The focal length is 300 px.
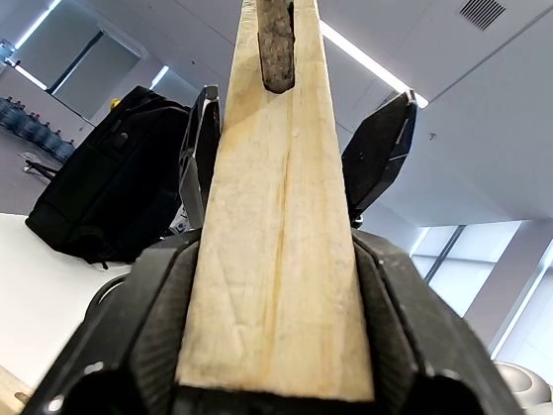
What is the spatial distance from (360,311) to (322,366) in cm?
1.5

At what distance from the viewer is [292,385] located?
0.060m

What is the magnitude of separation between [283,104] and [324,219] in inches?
1.94

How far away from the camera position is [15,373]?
0.339 m

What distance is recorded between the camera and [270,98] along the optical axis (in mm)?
110

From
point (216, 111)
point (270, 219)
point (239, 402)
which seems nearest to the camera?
point (239, 402)

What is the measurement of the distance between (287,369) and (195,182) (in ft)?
0.247

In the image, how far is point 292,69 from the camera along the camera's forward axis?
11.0cm

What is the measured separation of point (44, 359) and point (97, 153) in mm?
484

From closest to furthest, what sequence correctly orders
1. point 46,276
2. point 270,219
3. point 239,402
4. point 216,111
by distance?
point 239,402, point 270,219, point 216,111, point 46,276

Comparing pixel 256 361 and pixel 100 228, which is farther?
pixel 100 228

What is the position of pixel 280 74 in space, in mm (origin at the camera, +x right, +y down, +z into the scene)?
(2, -47, 110)

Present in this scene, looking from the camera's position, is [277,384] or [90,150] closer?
[277,384]

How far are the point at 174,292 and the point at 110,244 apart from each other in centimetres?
79.2

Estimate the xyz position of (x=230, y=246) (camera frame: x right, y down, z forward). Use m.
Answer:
(-0.012, 0.010, 0.078)

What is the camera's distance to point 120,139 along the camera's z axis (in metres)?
0.718

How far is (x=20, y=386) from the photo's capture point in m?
0.303

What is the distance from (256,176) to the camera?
0.091 m

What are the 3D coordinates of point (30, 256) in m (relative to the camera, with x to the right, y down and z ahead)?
(-0.480, 0.096, 0.597)

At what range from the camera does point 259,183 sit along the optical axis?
9.0 centimetres

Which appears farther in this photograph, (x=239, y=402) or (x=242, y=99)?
(x=242, y=99)

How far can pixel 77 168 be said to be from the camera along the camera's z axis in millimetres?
732

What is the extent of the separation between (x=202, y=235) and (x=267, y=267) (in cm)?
2.0
